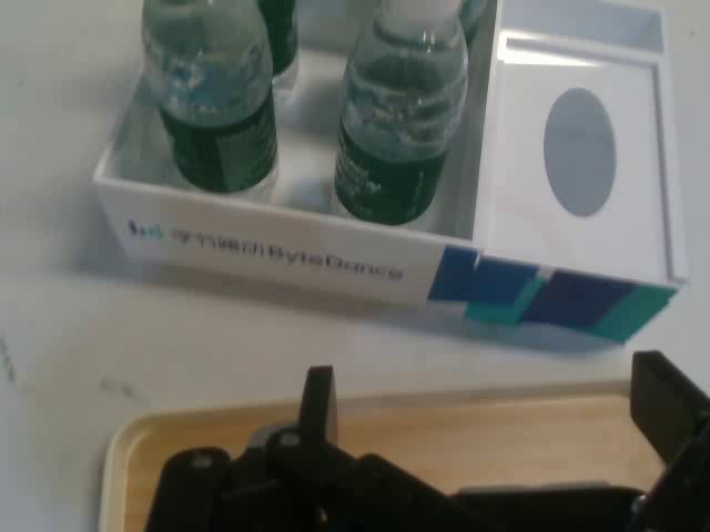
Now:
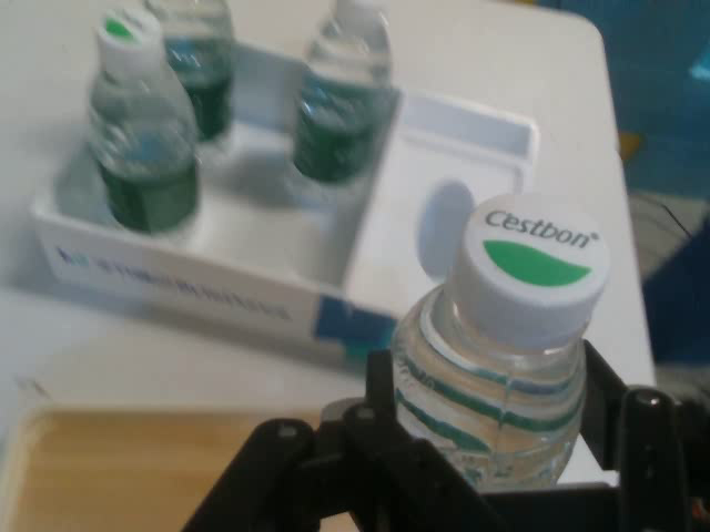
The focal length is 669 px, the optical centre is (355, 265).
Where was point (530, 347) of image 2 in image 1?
out of view
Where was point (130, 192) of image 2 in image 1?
[201, 142]
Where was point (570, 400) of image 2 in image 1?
out of view
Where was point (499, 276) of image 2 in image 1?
out of view
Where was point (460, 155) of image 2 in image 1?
[584, 56]
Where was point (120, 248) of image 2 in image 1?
[198, 213]
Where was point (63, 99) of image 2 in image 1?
[100, 46]
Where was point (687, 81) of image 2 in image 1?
out of view
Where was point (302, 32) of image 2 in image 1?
out of view
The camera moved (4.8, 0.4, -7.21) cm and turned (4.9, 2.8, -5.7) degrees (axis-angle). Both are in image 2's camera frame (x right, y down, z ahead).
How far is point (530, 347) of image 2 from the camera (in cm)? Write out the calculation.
Same point in image 1: out of view, so can't triangulate
Depth by eye ≈ 15.4 cm
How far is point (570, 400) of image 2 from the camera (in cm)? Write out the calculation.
Same point in image 1: out of view, so can't triangulate
Depth by eye ≈ 16.1 cm
